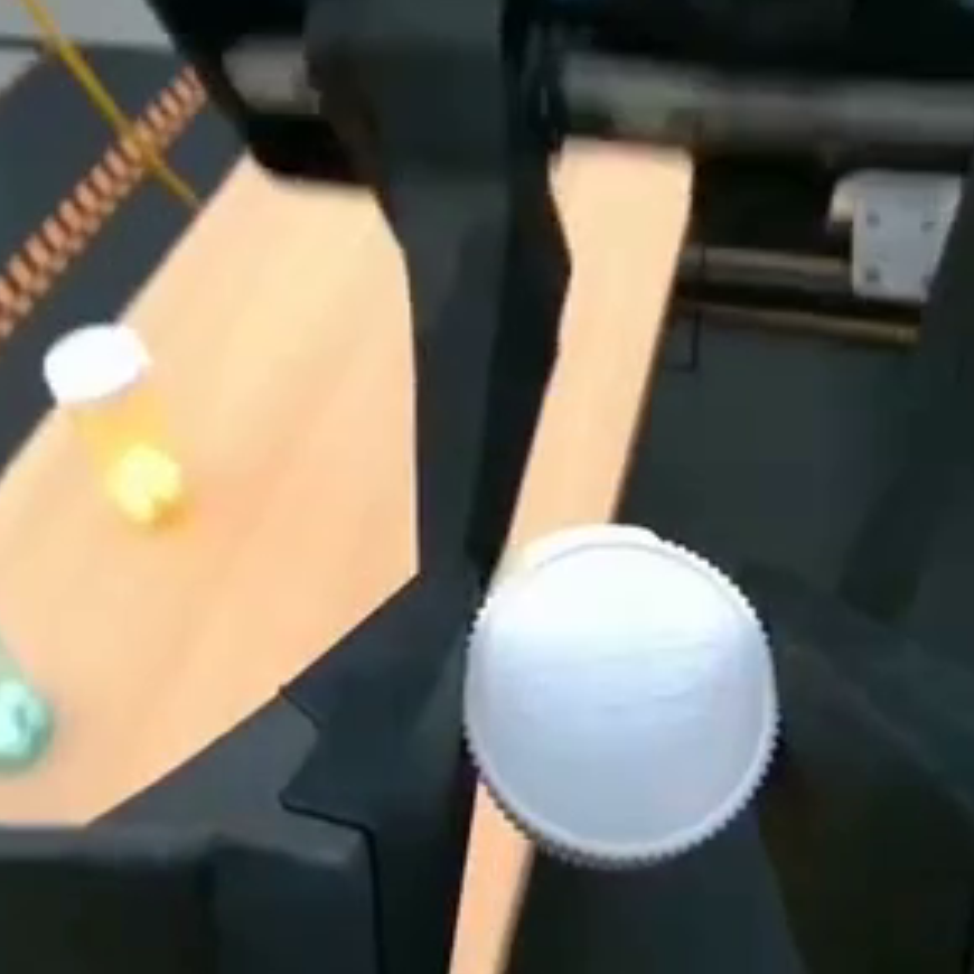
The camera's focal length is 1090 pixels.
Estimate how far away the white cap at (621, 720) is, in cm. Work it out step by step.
Real span ~ 2.6 cm
Opposite edges: (621, 525), (621, 868)
Span in the image = 868 - 525 = 343 px
Distance from the camera = focal length * real span / span in the image = 1090 * 2.6 / 343 = 8.3 cm
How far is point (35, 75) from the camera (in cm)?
267.7
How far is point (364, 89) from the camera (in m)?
0.143
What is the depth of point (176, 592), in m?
0.315
